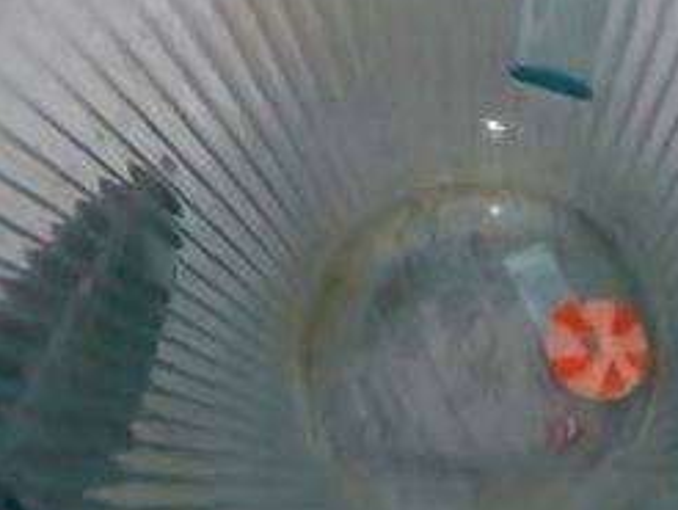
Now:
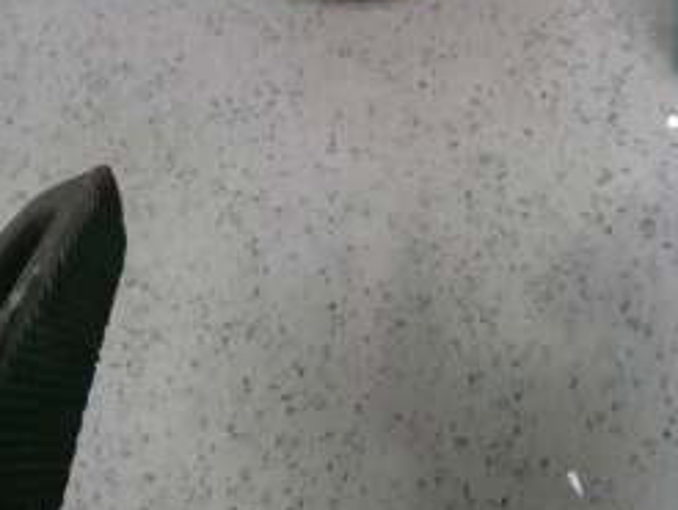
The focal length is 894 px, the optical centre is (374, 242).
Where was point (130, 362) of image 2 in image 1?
out of view
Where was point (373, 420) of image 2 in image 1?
out of view
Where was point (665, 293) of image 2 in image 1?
out of view
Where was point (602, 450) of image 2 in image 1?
out of view
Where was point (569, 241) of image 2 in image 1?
out of view
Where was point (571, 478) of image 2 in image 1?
out of view
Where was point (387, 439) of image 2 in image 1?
out of view
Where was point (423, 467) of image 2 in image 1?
out of view
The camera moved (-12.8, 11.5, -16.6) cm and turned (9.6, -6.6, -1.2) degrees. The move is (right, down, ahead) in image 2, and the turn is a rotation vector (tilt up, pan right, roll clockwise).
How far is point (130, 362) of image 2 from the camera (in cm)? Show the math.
Match in image 1: out of view, so can't triangulate
Depth ≈ 33.2 cm
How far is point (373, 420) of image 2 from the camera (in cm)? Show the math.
Match in image 1: out of view, so can't triangulate
Depth ≈ 30.1 cm
